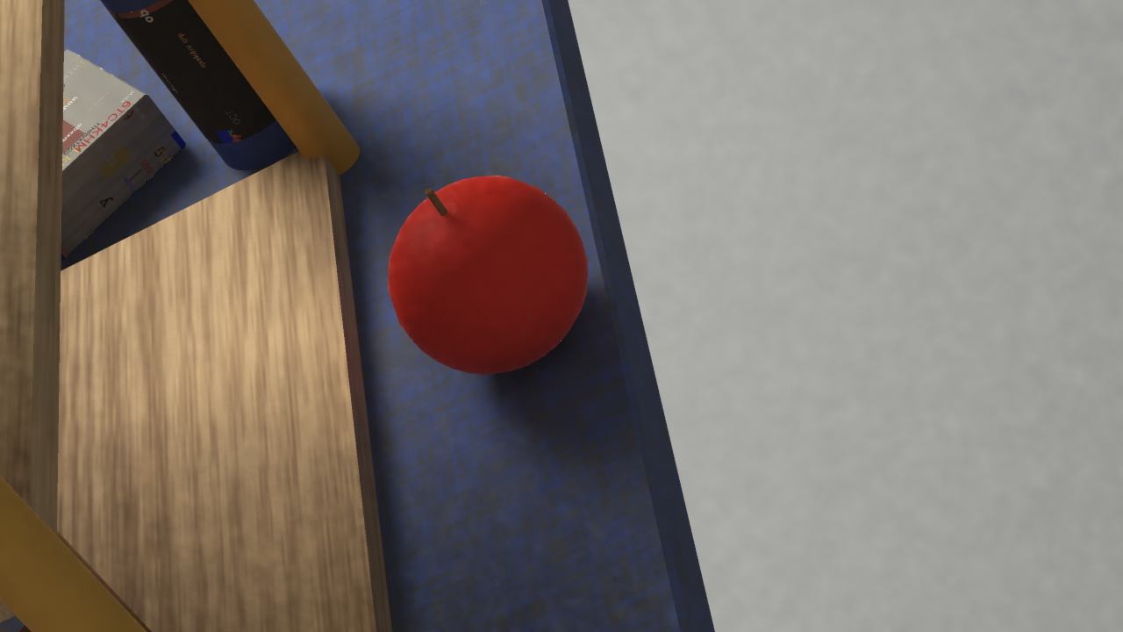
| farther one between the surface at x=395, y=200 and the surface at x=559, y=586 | the surface at x=395, y=200 |
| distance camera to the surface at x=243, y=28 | 96.9 centimeters |
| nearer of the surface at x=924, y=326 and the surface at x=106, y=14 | the surface at x=106, y=14 |
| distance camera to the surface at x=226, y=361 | 94.9 centimeters |
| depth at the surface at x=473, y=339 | 85.8 centimeters |
